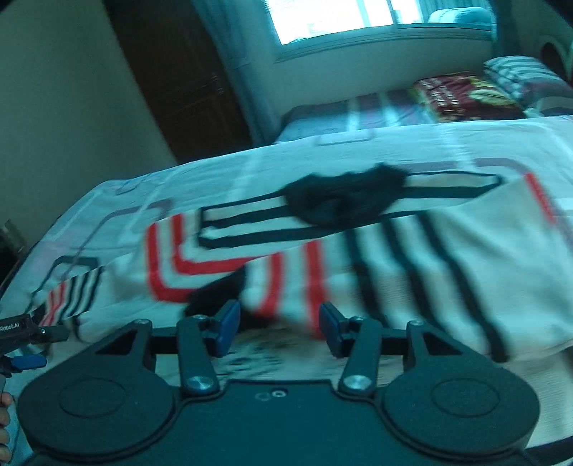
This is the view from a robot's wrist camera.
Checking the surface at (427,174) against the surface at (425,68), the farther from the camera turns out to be the surface at (425,68).
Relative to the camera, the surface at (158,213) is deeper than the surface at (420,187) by 188 millimeters.
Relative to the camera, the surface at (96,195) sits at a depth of 685 millimeters.
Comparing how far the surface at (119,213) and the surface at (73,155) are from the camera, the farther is the surface at (73,155).
